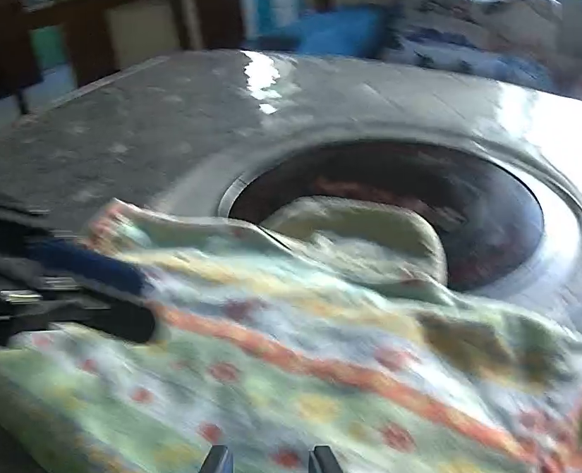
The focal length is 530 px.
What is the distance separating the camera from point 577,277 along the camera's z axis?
27.6 centimetres

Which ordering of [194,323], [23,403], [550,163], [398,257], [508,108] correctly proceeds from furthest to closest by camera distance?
[508,108] → [550,163] → [398,257] → [194,323] → [23,403]

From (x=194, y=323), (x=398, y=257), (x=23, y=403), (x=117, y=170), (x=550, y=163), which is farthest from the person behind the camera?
(x=117, y=170)

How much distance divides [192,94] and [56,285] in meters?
0.511

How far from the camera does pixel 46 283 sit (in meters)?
0.179

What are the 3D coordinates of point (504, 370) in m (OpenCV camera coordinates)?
(0.090, 0.053, 0.203)

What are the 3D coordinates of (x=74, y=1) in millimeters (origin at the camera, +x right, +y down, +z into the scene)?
(-1150, -1350, 2515)

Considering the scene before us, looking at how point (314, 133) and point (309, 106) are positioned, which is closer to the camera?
point (314, 133)

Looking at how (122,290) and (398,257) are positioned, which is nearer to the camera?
(122,290)

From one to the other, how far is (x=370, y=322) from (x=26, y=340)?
0.558 feet

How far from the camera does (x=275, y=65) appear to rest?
2.387ft

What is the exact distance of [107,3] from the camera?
261.6 cm

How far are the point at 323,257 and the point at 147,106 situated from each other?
1.424 feet

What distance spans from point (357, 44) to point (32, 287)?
1.766m

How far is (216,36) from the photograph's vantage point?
287.6 cm

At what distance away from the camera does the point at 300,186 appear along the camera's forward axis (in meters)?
0.400

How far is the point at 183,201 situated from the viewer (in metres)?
0.397

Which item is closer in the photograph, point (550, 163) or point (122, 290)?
point (122, 290)

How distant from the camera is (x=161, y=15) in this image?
2.845 m

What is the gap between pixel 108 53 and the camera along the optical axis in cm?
314.5

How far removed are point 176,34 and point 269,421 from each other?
9.938ft

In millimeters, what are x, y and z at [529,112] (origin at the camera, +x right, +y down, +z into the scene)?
(251, -140, 509)

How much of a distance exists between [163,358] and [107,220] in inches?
5.44
